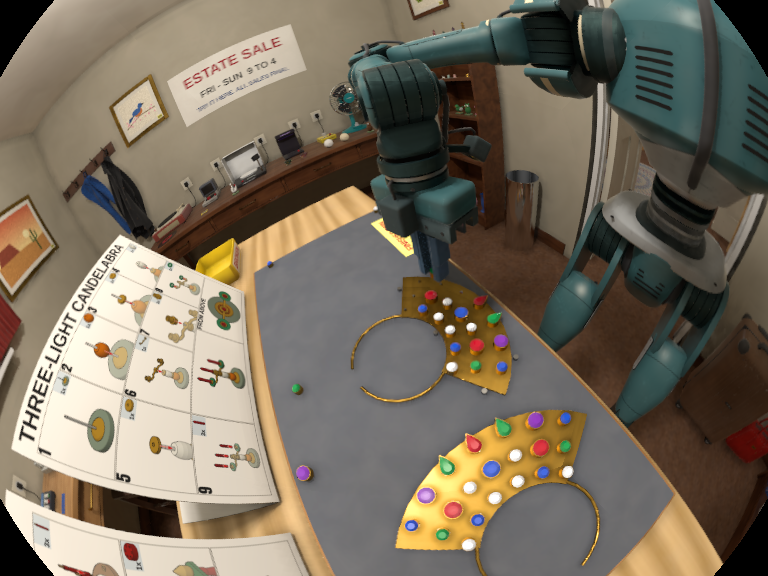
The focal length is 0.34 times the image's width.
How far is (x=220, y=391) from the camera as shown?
0.942 ft

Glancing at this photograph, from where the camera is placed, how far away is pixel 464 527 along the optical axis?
0.158 m

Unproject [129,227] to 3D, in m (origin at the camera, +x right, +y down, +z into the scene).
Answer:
(-1.953, -0.464, 1.313)

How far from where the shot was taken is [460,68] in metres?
1.250

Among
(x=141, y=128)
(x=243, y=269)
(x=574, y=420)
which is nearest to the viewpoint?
(x=574, y=420)

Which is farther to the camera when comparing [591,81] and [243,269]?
[243,269]

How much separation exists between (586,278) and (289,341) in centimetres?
60.2

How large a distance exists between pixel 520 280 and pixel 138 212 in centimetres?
269.5

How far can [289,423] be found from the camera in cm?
27.7

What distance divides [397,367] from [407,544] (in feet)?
0.655

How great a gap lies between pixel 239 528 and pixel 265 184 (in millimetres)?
1579

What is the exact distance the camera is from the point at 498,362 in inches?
10.56

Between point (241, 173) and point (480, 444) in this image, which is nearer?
point (480, 444)

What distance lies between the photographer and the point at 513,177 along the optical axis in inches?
54.15

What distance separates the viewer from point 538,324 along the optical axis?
1.158m

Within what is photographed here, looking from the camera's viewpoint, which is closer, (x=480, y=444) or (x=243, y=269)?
(x=480, y=444)

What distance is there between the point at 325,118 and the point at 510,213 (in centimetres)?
156.9

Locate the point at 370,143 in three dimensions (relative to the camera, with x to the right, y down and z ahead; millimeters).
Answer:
(-87, -932, 1526)

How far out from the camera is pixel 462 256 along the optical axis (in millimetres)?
1638

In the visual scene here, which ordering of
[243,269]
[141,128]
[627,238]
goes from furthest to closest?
[141,128] > [243,269] > [627,238]

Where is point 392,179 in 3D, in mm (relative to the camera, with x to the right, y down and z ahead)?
(8, -100, 230)

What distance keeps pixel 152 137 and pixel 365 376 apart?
2.283 meters

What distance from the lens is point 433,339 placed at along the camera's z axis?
31.6cm
